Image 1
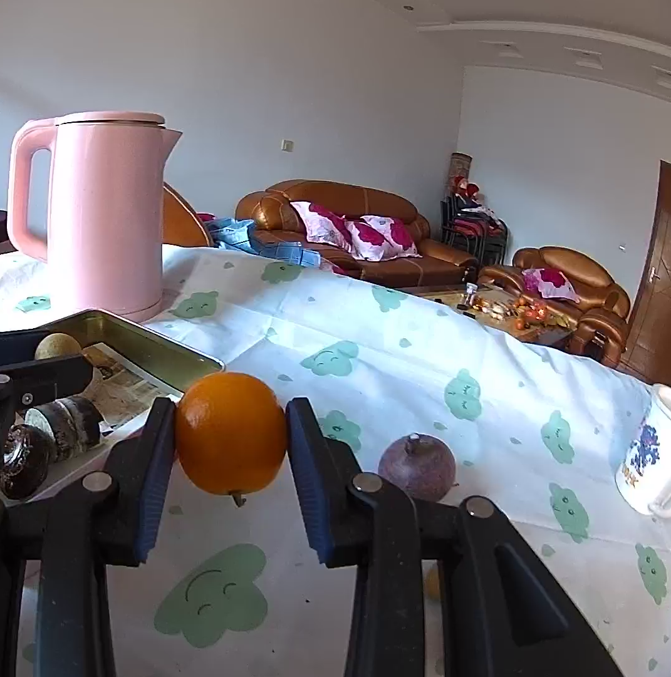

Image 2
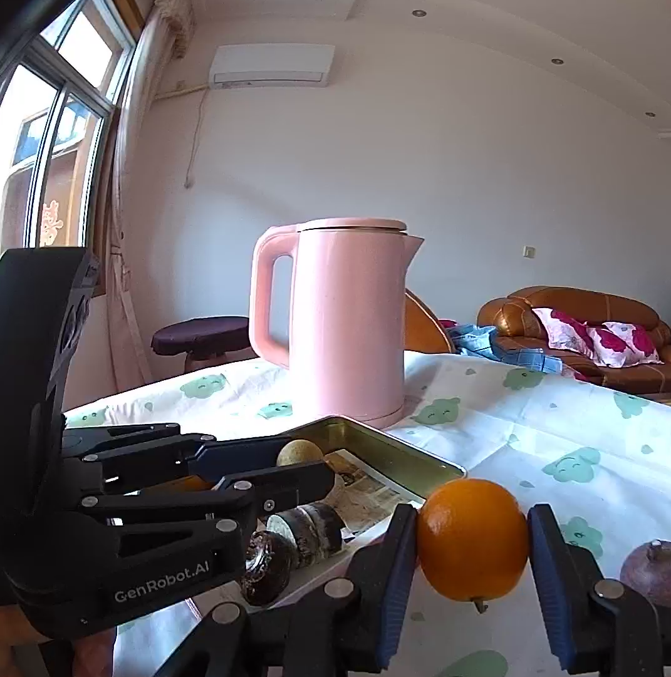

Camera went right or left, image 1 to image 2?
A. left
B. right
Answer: A
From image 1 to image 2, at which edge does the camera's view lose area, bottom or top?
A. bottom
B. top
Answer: A
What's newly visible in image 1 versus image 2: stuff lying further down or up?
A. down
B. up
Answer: A
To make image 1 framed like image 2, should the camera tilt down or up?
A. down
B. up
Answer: B
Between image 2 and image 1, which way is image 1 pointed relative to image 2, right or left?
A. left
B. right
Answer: B
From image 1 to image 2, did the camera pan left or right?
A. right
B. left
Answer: B
